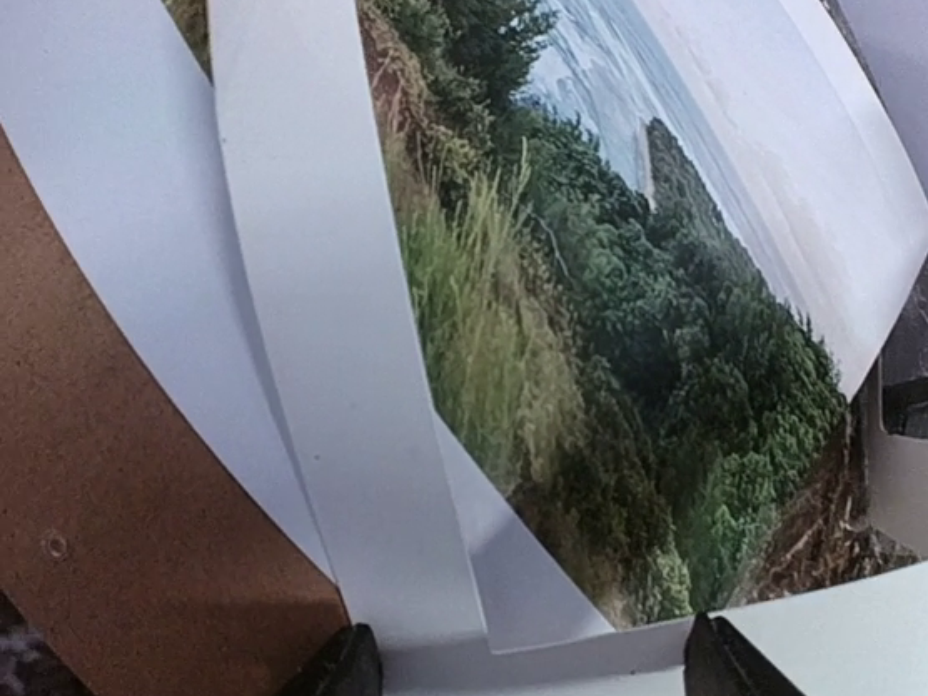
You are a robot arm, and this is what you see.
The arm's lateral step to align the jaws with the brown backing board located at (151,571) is 6.2 centimeters left.
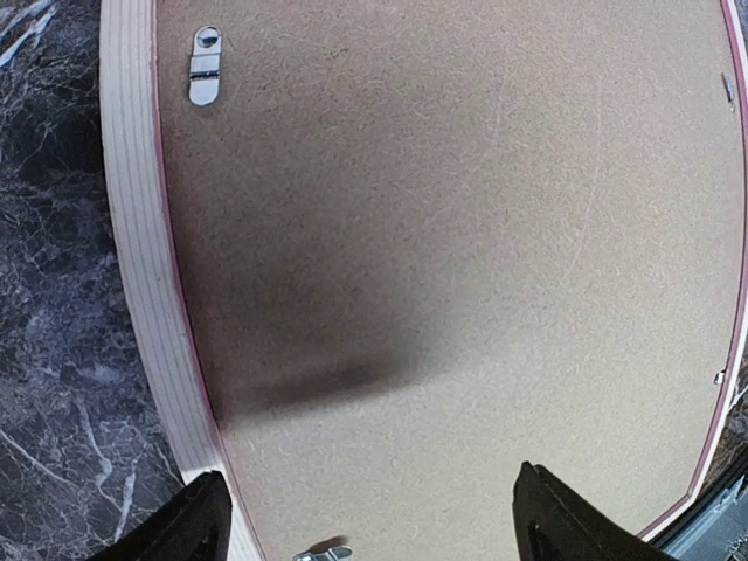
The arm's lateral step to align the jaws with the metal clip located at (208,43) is 4.3 centimeters left.
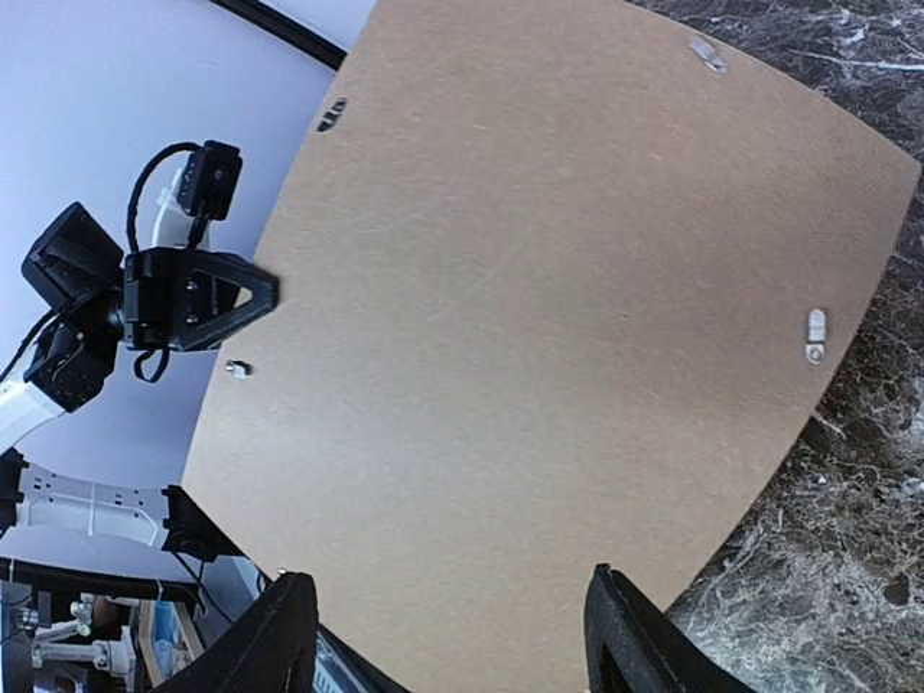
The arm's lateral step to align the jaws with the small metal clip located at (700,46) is 12.2 centimeters right.
